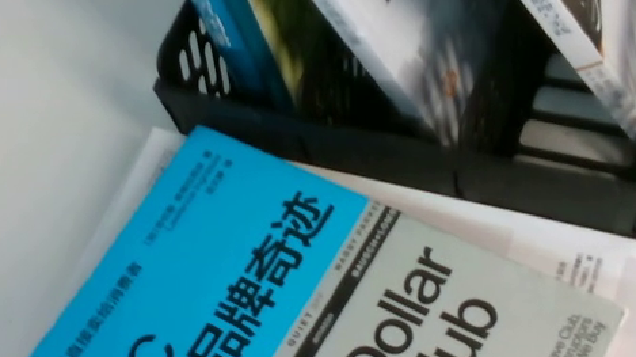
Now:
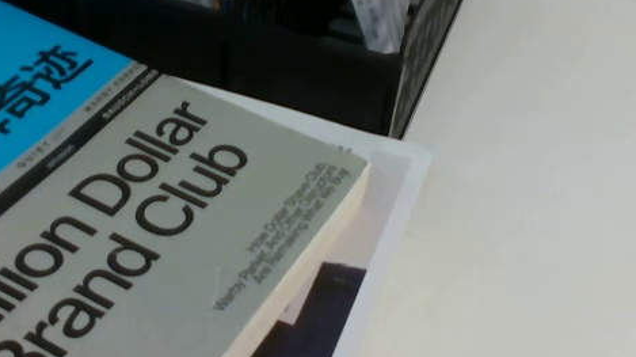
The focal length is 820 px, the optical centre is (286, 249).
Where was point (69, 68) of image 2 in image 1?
[314, 219]
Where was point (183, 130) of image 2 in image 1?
[430, 284]
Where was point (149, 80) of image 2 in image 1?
[389, 224]
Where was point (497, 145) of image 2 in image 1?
out of view
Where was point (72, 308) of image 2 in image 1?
out of view
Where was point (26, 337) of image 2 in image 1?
out of view
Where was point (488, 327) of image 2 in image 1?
out of view
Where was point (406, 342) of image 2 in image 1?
out of view
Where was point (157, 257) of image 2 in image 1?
out of view
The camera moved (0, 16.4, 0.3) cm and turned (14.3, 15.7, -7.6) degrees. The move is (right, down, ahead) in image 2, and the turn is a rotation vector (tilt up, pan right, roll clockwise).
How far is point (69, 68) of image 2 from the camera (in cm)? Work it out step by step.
In image 1: (314, 219)
Lens distortion: small
With the camera's turn undone = (314, 219) rotated by (-14.3, -15.7, 7.6) degrees = (73, 418)
Shift in y = 418 - 68 = 350 px
Pixels from centre = 418 - 249 = 169 px
Depth = (focal length * move down - pixels from centre * move ahead) / shift = (820 * 16.4 - 169 * 0.3) / 350 = (13448 - 50.7) / 350 = 13397.3 / 350 = 38.3 cm
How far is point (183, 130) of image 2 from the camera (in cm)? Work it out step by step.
In image 1: (430, 284)
Lens distortion: small
With the camera's turn undone = (430, 284) rotated by (-14.3, -15.7, 7.6) degrees = (184, 500)
Shift in y = 500 - 130 = 370 px
Pixels from centre = 500 - 249 = 251 px
Depth = (focal length * move down - pixels from centre * move ahead) / shift = (820 * 16.4 - 251 * 0.3) / 370 = (13448 - 75.3) / 370 = 13372.7 / 370 = 36.1 cm
